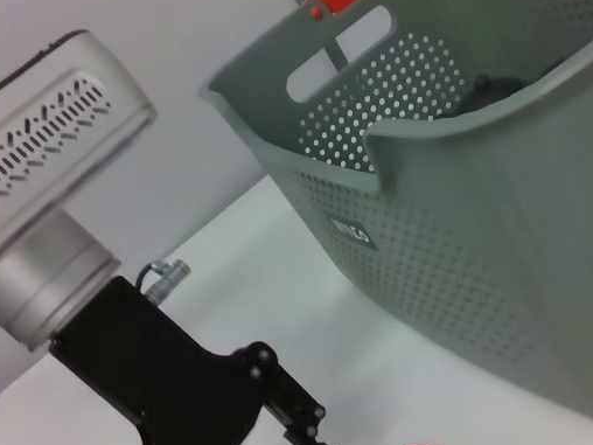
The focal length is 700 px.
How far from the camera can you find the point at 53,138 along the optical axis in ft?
0.973

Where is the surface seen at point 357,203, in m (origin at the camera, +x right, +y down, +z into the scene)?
(0.032, -0.010, 0.373)

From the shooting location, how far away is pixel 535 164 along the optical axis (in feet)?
0.814

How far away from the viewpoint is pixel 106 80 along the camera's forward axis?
0.995ft

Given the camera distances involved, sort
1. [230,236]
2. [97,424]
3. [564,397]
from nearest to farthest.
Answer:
[564,397] < [97,424] < [230,236]

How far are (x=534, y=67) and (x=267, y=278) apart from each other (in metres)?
0.299

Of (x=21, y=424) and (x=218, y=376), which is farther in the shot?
(x=21, y=424)

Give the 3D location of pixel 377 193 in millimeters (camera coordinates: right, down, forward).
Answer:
(38, -14, 331)

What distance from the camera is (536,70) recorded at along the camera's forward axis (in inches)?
22.65

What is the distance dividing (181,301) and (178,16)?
31.9cm

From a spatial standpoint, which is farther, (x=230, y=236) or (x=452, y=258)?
(x=230, y=236)

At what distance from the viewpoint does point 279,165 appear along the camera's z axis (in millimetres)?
443

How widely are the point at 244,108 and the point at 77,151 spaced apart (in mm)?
264

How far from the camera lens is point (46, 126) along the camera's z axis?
0.968 feet

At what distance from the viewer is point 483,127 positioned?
0.781 feet

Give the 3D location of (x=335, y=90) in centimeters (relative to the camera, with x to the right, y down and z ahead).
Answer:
(3.3, -11.1, 59.3)

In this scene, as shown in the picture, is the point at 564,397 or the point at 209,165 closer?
the point at 564,397

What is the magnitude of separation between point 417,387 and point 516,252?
18.6 centimetres

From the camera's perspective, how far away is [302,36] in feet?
1.876

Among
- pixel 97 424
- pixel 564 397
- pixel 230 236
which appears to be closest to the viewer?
pixel 564 397

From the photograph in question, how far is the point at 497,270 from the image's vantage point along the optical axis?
0.973 ft

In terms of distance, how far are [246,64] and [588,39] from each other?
256 millimetres

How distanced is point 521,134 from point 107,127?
16.9 cm
